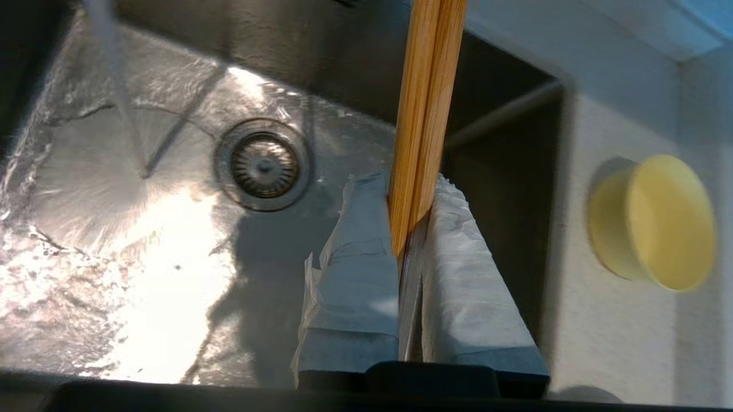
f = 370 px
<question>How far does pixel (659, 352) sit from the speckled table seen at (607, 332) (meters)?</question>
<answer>roughly 0.075 m</answer>
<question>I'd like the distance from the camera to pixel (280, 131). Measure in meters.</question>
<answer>roughly 0.488 m</answer>
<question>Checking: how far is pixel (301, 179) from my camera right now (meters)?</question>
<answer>roughly 0.489 m</answer>
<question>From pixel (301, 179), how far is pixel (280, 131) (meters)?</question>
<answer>roughly 0.070 m</answer>
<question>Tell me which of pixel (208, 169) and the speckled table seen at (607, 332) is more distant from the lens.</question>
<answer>pixel (208, 169)</answer>
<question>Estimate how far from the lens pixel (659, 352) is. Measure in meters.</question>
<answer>roughly 0.358 m</answer>
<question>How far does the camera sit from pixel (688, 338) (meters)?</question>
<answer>roughly 0.369 m</answer>
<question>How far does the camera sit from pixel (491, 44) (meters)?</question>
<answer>roughly 0.349 m</answer>
